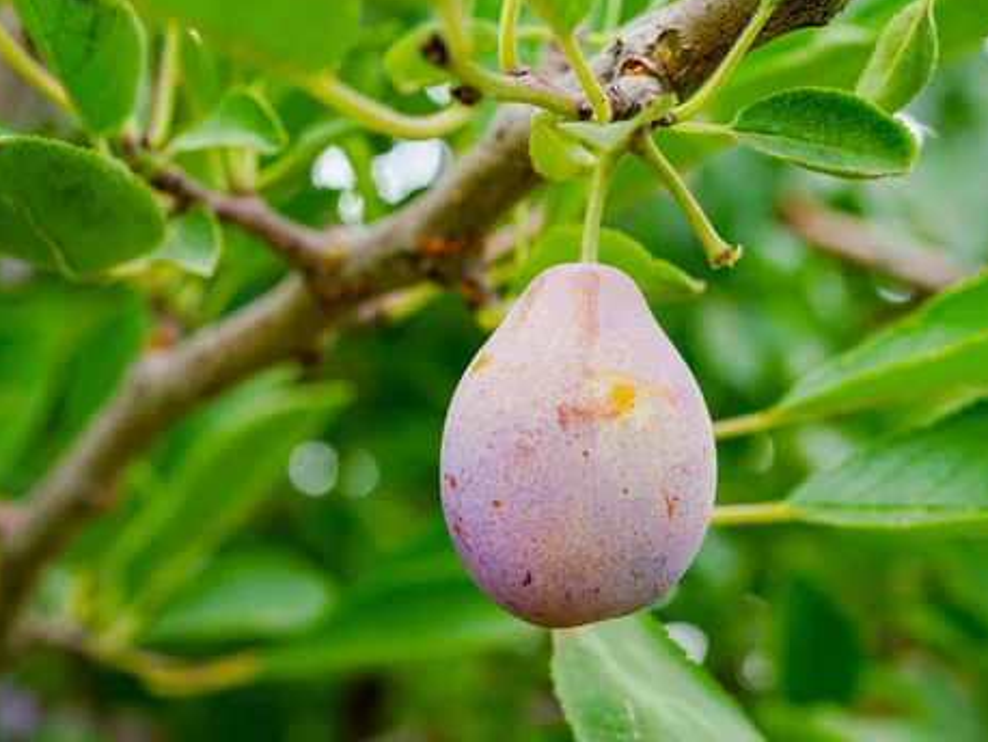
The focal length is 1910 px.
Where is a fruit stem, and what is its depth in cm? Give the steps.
Position in the image: (687, 203)
Edges: (641, 134), (730, 264)
Size in pixels = sqrt((730 - 641)**2 + (264 - 134)**2) = 158 px
Actual size ~ 2.3 cm
Depth = focal length * actual size / size in pixels = 1910 * 2.3 / 158 = 27.8 cm
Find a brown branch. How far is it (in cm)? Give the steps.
Position in the image: (257, 223)
Edges: (158, 173), (341, 266)
Size in pixels = sqrt((341 - 158)**2 + (266 - 173)**2) = 205 px
Actual size ~ 3.7 cm
Depth = focal length * actual size / size in pixels = 1910 * 3.7 / 205 = 34.5 cm
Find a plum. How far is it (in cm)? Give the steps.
Position in the image: (579, 454)
Edges: (570, 626), (583, 264)
Size in pixels = sqrt((583 - 570)**2 + (626 - 264)**2) = 362 px
Actual size ~ 5.1 cm
Depth = focal length * actual size / size in pixels = 1910 * 5.1 / 362 = 26.9 cm
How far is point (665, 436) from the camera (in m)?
0.267
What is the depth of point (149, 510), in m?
0.513
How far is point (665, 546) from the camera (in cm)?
26.8
